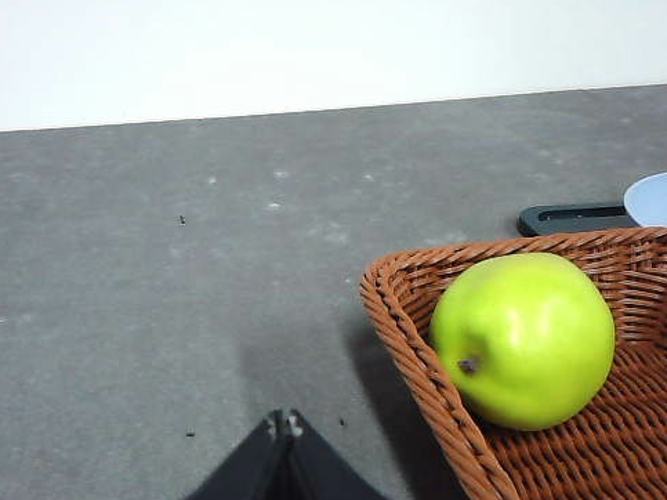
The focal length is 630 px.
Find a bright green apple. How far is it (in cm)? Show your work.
Location: (522, 337)
Edge pixels: (477, 263), (576, 413)
Span in pixels = √((576 − 477)² + (413 − 263)²) = 180 px
Physical span ≈ 7.2 cm
Distance from the camera = focal length × physical span ÷ span in pixels = 630 × 7.2 ÷ 180 = 25.2 cm
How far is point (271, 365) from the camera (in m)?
0.341
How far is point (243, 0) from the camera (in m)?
0.662
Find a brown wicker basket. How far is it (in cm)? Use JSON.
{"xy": [439, 388], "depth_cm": 22.5}
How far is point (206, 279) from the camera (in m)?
0.418
